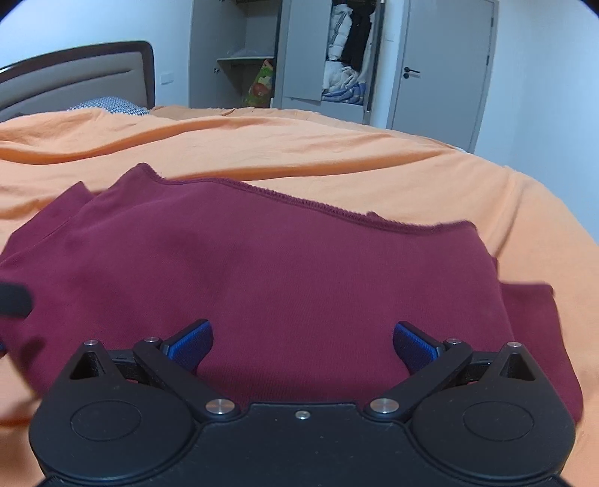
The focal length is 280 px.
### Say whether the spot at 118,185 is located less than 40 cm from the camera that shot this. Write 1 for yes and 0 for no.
1

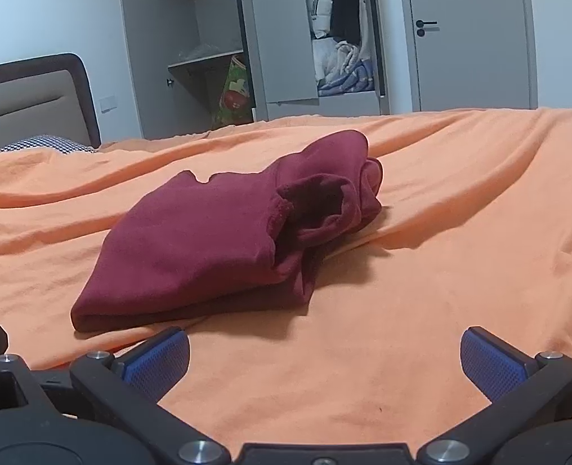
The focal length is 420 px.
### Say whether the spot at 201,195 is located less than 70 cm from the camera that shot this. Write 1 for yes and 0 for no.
1

